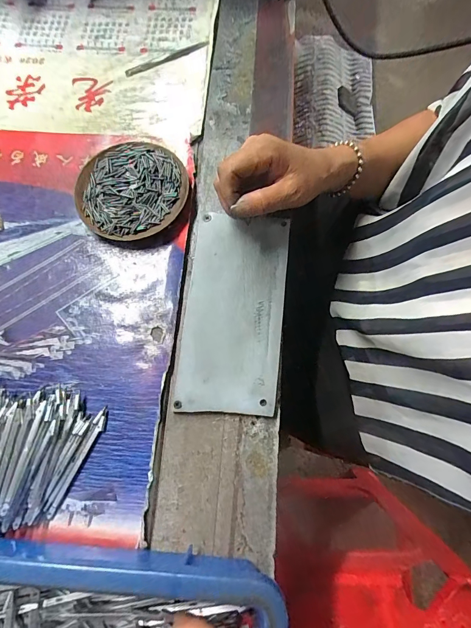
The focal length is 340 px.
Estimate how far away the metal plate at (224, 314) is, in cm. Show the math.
Endpoints: (240, 219), (223, 413)
Physical span ≈ 19.0 cm
Span in the image = sqrt((240 - 223)^2 + (413 - 219)^2) = 195 px
Distance from the camera = focal length * physical span / span in the image = 340 * 19.0 / 195 = 33.1 cm
